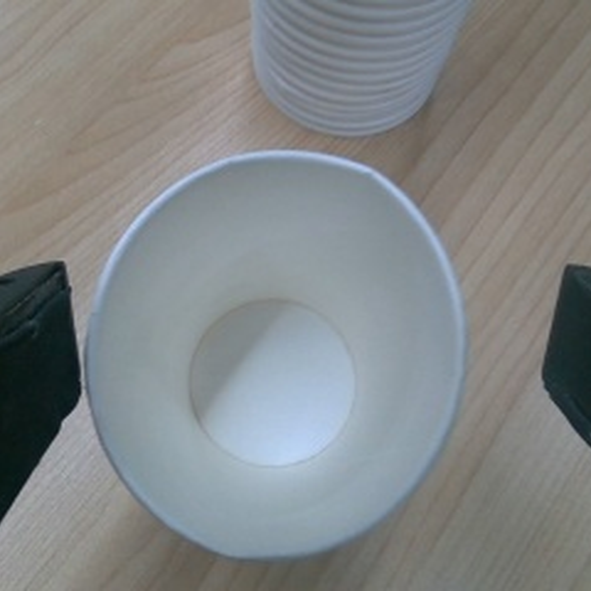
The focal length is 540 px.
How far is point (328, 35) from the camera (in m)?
0.15
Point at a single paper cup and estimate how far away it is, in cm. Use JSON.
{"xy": [274, 370], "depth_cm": 17.5}
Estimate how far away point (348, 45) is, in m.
0.15
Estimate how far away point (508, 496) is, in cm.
16.6
